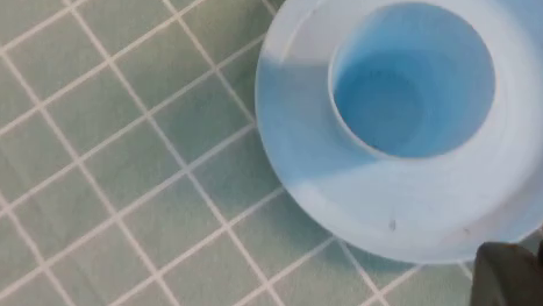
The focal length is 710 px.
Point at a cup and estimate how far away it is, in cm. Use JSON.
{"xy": [412, 80], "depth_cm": 42.1}
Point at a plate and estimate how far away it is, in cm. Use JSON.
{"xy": [306, 121], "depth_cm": 41.8}
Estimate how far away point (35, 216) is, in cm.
41.8
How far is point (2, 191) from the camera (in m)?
0.420
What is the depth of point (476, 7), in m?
0.433
